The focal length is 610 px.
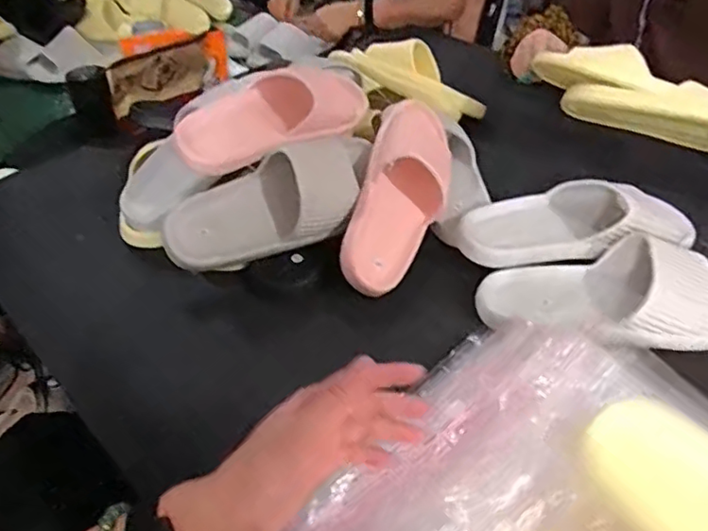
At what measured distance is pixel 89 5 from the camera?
138.4 centimetres

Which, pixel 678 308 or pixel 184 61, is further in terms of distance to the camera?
pixel 184 61

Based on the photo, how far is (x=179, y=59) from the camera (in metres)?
1.020

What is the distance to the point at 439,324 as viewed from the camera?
0.722m

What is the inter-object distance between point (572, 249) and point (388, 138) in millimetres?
267

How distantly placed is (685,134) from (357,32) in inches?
34.32

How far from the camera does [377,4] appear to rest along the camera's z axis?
1.379m

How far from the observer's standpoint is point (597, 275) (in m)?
0.687

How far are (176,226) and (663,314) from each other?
520 millimetres

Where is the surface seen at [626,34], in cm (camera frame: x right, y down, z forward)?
(50.3, -42.9, 116.2)

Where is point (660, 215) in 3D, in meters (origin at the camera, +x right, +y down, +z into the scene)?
(0.358, -0.058, 0.738)

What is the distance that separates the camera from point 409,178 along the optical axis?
0.697m

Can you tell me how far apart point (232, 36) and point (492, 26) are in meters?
0.765

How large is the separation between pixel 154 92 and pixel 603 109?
0.709 m

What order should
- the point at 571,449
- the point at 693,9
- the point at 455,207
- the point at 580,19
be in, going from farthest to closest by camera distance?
the point at 580,19
the point at 693,9
the point at 455,207
the point at 571,449

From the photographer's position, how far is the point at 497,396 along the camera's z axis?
0.530m

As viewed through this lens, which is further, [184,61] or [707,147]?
[184,61]

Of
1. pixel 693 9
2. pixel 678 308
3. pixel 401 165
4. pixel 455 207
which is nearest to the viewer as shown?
pixel 678 308

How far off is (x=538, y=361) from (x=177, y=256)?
426 millimetres

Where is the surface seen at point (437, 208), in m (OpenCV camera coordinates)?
(0.098, -0.068, 0.728)

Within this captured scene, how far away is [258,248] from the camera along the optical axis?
69.4 centimetres

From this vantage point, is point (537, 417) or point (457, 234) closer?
point (537, 417)

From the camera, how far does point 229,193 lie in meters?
0.700
